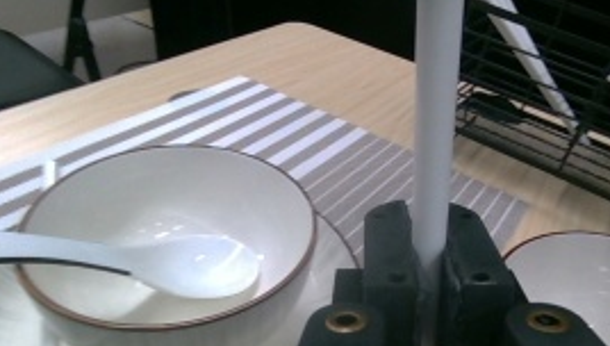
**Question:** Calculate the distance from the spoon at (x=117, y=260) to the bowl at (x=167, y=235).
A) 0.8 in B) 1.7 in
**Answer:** B) 1.7 in

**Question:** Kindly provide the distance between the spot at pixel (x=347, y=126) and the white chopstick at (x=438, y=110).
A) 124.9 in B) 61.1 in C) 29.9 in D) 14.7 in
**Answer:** D) 14.7 in

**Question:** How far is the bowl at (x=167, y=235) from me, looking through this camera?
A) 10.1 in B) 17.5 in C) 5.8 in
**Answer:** A) 10.1 in

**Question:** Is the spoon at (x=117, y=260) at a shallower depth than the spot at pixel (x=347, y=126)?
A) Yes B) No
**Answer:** A) Yes

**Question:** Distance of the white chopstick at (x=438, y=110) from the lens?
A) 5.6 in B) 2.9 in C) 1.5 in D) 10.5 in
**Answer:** B) 2.9 in

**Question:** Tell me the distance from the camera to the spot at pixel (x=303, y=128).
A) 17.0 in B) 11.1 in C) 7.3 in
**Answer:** A) 17.0 in

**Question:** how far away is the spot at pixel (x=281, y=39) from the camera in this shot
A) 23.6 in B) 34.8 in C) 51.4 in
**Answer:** A) 23.6 in

